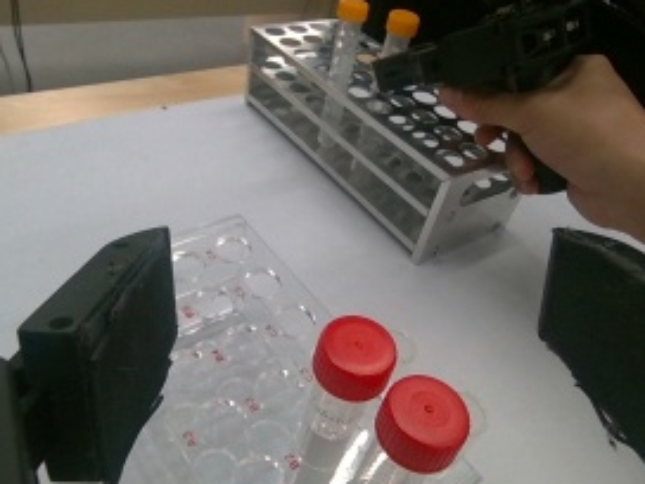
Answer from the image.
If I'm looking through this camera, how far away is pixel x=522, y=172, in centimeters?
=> 32.2 centimeters
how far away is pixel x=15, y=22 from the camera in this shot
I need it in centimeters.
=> 131.1 centimeters
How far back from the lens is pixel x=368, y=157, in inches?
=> 14.6 inches
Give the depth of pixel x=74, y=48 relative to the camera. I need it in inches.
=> 83.5 inches
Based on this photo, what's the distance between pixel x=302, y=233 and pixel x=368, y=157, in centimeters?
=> 7.3 centimeters
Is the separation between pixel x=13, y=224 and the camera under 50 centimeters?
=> yep
